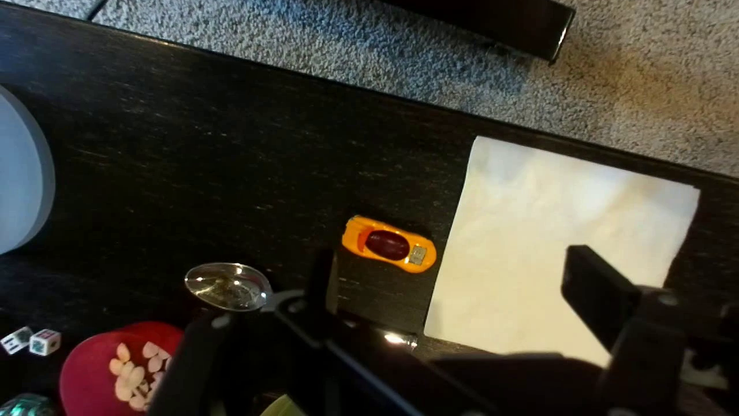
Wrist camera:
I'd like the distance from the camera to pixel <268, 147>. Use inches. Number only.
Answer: 13.1
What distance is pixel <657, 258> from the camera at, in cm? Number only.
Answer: 31.8
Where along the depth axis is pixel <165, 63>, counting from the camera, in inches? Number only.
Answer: 12.9
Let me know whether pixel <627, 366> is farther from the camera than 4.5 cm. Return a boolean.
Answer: True
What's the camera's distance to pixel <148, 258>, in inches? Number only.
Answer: 14.3
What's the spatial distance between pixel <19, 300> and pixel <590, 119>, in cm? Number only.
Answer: 76.8
